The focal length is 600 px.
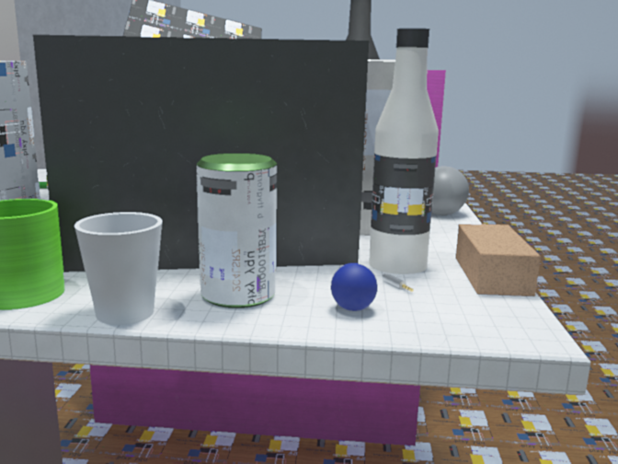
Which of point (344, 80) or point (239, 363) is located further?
point (344, 80)

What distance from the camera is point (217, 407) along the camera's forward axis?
57.91 inches

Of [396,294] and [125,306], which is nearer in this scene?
[125,306]

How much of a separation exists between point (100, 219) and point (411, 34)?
319mm

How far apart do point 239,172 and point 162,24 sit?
0.382 metres

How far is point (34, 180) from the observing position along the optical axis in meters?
0.794

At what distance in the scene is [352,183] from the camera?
59.7cm

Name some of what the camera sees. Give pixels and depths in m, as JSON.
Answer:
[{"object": "bottle", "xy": [405, 164], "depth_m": 0.567}, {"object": "ball", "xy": [449, 191], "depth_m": 0.792}]

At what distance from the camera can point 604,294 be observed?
2467 millimetres

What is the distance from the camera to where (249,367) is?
1.493ft

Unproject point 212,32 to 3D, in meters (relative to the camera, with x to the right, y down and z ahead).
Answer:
(-0.125, -0.258, 0.776)

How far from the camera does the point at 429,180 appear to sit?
58.1 cm

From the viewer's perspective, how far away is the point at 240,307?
502 millimetres

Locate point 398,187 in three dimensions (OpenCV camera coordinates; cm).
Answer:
(8.5, -4.2, 57.4)

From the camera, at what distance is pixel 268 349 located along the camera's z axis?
17.70 inches

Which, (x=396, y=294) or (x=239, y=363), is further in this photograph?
(x=396, y=294)

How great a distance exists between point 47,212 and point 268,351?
219 mm

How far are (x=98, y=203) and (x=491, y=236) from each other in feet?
1.246
